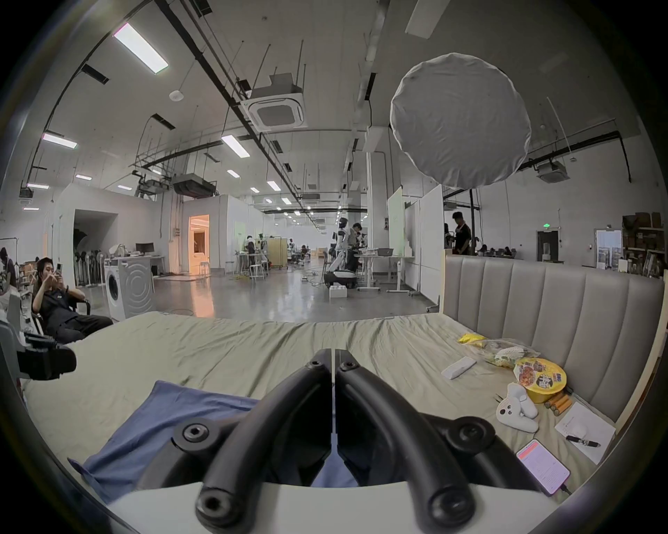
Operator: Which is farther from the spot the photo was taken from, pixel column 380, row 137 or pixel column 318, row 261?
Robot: Pixel column 318, row 261.
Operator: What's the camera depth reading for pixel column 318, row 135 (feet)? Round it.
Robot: 19 ft.
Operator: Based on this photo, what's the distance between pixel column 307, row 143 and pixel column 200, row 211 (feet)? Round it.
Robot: 15 ft.
